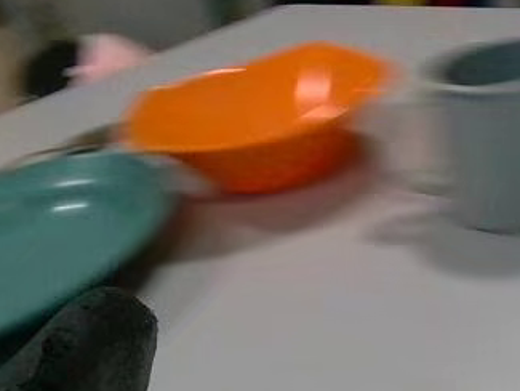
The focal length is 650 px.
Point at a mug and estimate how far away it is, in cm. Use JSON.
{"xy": [506, 98], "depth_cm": 28.8}
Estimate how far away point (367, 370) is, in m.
0.270
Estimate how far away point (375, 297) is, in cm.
31.1
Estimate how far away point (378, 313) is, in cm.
30.0
